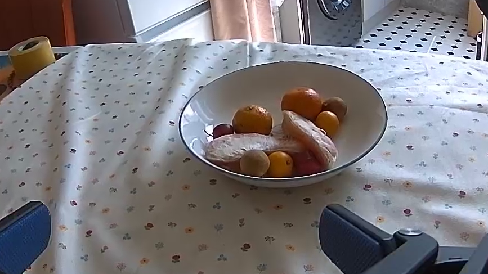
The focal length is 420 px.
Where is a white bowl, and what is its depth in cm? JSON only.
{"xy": [262, 85], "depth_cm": 48.4}
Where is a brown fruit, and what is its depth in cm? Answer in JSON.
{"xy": [334, 105], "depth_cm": 41.7}
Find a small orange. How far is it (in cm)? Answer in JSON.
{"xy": [300, 100], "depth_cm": 41.8}
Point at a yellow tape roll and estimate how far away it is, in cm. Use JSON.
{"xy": [34, 54], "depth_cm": 70.6}
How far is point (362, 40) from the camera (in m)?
2.248
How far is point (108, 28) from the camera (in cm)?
129.4
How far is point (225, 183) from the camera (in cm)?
38.1
